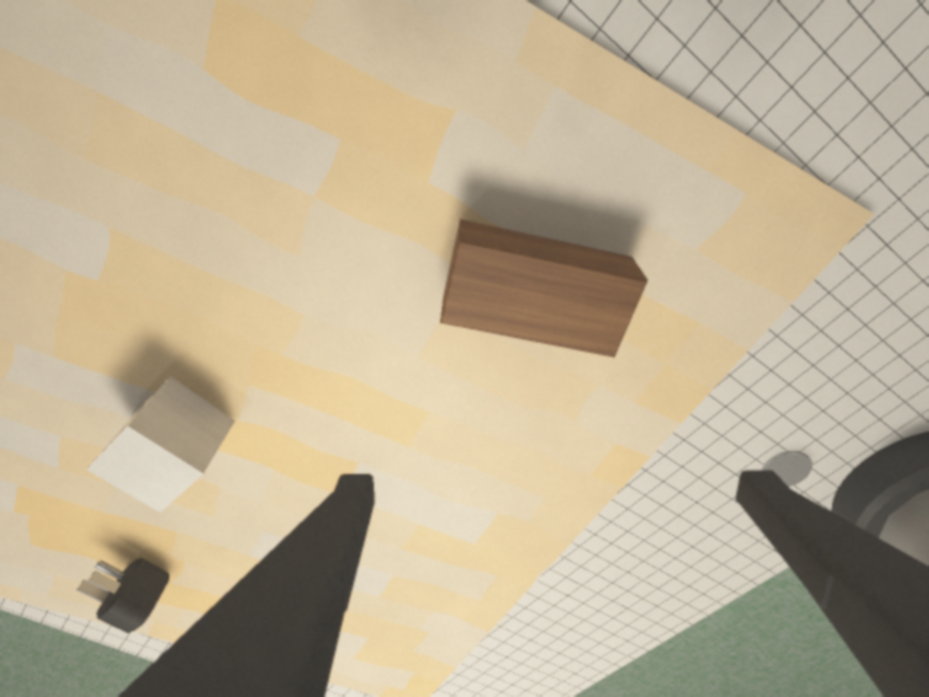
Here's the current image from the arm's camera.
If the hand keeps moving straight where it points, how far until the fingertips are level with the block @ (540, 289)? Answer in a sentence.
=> Measured along the approach axis, the fingertips are short of the block @ (540, 289) by 89 mm.
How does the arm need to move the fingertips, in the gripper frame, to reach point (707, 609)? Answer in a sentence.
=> Expressed in the hand's own frame, the displacement to point (707, 609) is 138 mm to the right, 205 mm down and 165 mm forward.
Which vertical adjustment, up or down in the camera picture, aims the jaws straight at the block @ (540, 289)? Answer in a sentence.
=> From the wrist cam's viewpoint, getting the tool on the block @ (540, 289) means going up.
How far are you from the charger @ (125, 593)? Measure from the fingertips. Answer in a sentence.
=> From the end effector fingertips to the charger @ (125, 593) it is 298 mm.
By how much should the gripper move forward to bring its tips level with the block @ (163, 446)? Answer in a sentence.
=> Depth-wise, along the approach, the block @ (163, 446) lies in front of the fingers by 96 mm.
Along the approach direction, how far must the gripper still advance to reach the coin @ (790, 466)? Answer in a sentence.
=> Measured along the approach axis, the fingertips are short of the coin @ (790, 466) by 136 mm.
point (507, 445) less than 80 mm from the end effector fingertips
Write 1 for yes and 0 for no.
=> 0
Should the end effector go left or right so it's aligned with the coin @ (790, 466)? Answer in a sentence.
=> With respect to the fingers, the coin @ (790, 466) is located on the right.
